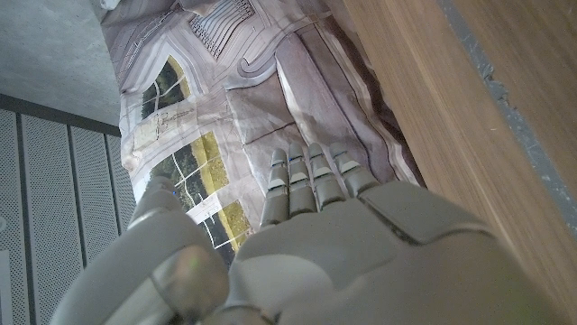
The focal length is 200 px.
Input: Now determine: point (505,112) or point (196,49), which is farther from the camera?
Output: point (196,49)
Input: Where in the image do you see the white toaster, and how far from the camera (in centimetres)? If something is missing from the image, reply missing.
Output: missing
Input: Find the printed curtain. Give the pixel, then the depth in centimetres. If something is missing from the image, reply missing.
Output: (226,108), 56 cm
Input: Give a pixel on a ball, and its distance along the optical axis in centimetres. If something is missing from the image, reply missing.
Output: missing
